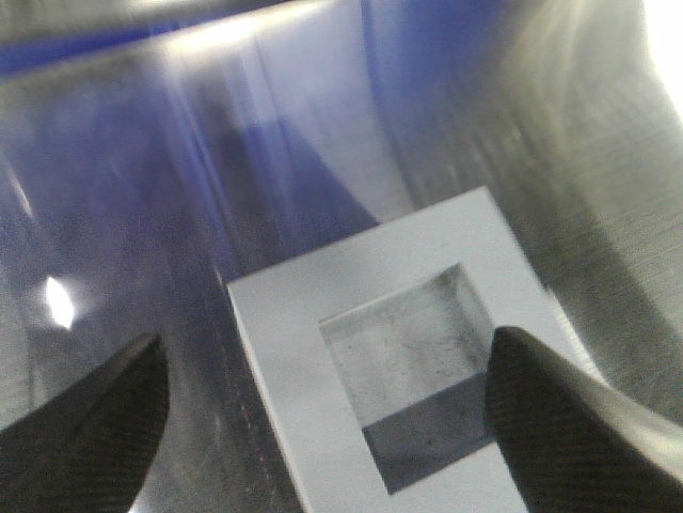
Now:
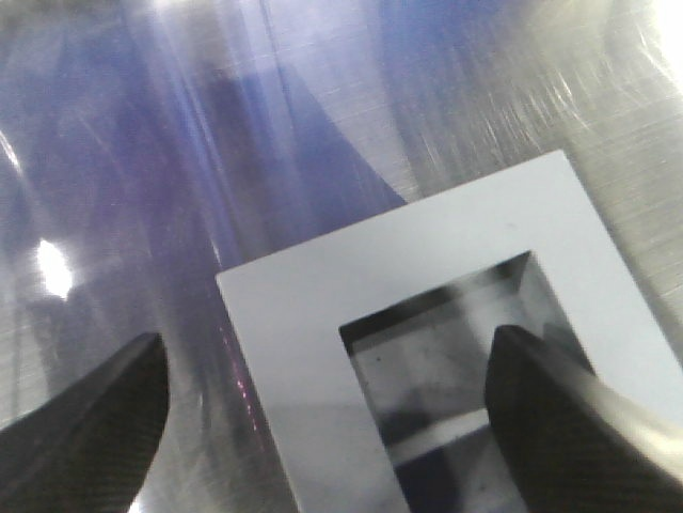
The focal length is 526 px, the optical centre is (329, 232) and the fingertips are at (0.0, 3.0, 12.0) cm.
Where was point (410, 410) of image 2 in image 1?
[373, 385]
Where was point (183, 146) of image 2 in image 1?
[194, 187]
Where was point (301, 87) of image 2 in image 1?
[299, 137]
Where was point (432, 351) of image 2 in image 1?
[391, 340]
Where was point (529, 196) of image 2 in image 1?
[460, 221]
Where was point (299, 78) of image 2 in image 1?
[297, 131]
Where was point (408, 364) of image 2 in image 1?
[372, 351]
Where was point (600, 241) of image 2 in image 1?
[511, 255]
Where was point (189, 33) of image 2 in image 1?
[200, 96]
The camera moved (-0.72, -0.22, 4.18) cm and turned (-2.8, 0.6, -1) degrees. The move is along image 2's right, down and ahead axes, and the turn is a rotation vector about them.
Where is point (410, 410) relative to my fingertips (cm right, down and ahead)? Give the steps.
Match in image 1: (373, 385)
Lens distortion: small
Without the rotation = (373, 385) rotated by (2.8, -0.6, 1) degrees = (365, 358)
Disparity in y = 358 - 410 = -52 px
Pixels from centre = 358 - 232 = 126 px
Depth = (focal length * move down - pixels from centre * move ahead) / disparity = (526 * (-0.22) - 126 * 4.18) / (-52) = (-115.72 - 526.68) / (-52) = -642.4 / (-52) = 12.4 cm
Right of the camera = (x - centre x) * depth / focal length = (410 - 329) * 12.4 / 526 = 1.9 cm
Down from the camera = (y - centre y) * depth / focal length = (410 - 232) * 12.4 / 526 = 4.2 cm
From the fingertips = (right, down, depth) - fingertips = (1.9, 4.2, 12.4) - (0.0, 3.0, 12.0) = (1.9, 1.2, 0.4) cm
Would closing now pinch that exact spot? maybe
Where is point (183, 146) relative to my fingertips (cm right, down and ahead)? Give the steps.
Match in image 1: (194, 187)
Lens distortion: small, but there's too little parallax to triangulate reliably
Depth by eye: about 19.7 cm
Right of the camera = (x - centre x) * depth / focal length = (183 - 329) * 19.7 / 526 = -5.5 cm
Down from the camera = (y - centre y) * depth / focal length = (146 - 232) * 19.7 / 526 = -3.2 cm
From the fingertips = (right, down, depth) - fingertips = (-5.5, -3.2, 19.7) - (0.0, 3.0, 12.0) = (-5.5, -6.2, 7.7) cm
Would closing now pinch that exact spot? no
